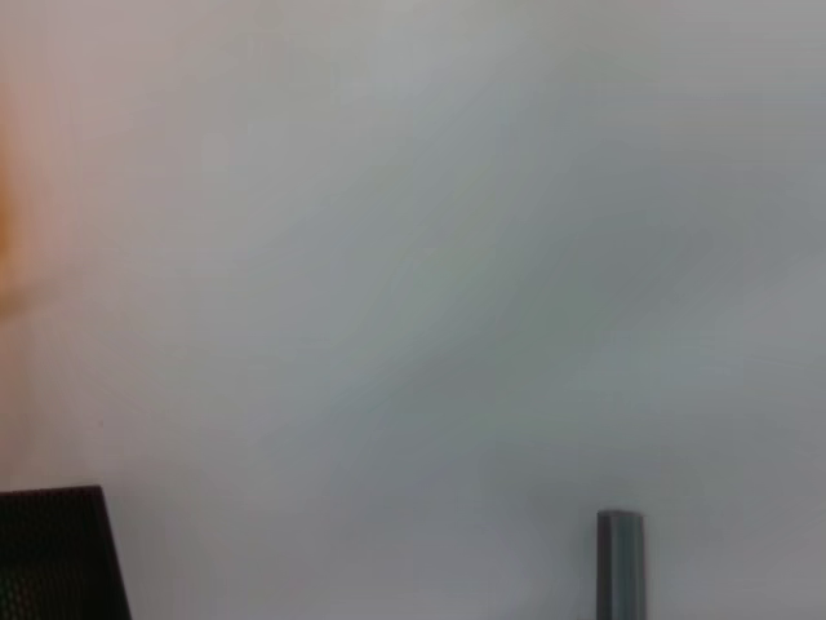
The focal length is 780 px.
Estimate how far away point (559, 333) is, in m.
0.238
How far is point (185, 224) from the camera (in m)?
0.273
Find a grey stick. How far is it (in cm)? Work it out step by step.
Location: (620, 566)
Edges: (596, 565), (644, 565)
Apparent size = 644 - 596 = 48 px
Real size: about 1.3 cm
Depth = focal length * real size / apparent size = 780 * 1.3 / 48 = 21.1 cm
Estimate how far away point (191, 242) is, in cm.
27.2
